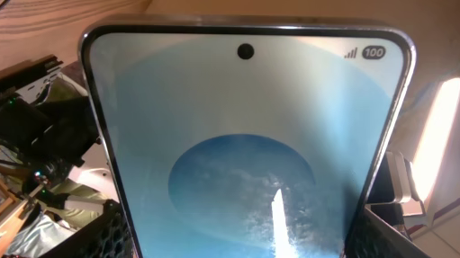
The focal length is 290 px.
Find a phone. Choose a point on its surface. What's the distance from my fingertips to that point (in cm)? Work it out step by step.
Where the fingertips would meet: pixel (237, 219), depth: about 9.5 cm
Phone: pixel (245, 102), depth: about 6.5 cm
Forward = object depth - fingertip depth = 6.5 - 9.5 = -3.0 cm
Right of the fingertips: about 0.2 cm
Down from the fingertips: about -3.7 cm
Distance = sqrt(forward^2 + right^2 + down^2) = sqrt((-3.0)^2 + 0.2^2 + (-3.7)^2) = 4.8 cm
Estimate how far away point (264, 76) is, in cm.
6.2
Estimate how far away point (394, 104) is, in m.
0.07
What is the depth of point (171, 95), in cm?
6.5
